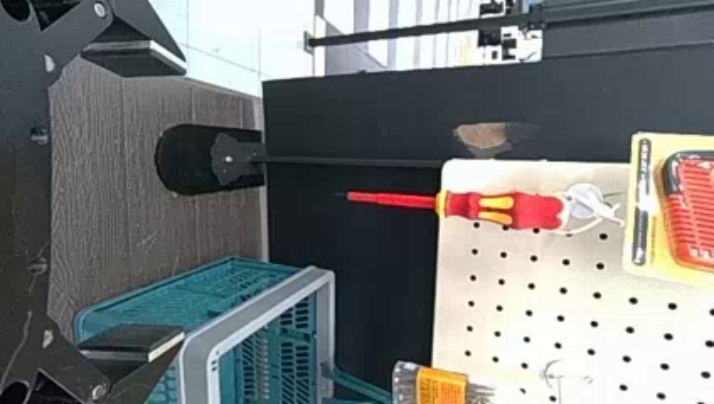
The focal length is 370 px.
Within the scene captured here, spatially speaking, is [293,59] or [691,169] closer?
[691,169]

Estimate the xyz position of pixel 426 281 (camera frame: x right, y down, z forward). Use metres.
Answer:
(0.088, 0.103, 0.462)

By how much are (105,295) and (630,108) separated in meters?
0.542

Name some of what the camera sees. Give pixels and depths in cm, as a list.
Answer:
- pegboard (521, 287): 37.8 cm
- screwdriver (506, 209): 29.0 cm

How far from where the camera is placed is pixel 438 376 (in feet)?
1.083

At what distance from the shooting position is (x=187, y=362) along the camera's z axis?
264mm

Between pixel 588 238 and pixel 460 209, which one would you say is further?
pixel 588 238

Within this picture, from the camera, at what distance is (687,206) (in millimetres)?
255

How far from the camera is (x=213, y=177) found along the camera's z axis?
0.446 meters

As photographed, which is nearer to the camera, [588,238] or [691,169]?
[691,169]

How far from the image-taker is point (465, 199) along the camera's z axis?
303 millimetres

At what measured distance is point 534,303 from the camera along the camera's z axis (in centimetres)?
37.5

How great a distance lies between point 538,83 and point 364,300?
340 mm

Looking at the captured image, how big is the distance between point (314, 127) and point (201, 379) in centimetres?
34.0

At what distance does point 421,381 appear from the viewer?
1.095ft

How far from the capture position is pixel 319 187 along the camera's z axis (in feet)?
1.667

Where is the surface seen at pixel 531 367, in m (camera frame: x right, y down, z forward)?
(0.183, 0.177, 0.382)

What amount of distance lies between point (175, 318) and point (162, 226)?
4.40 inches
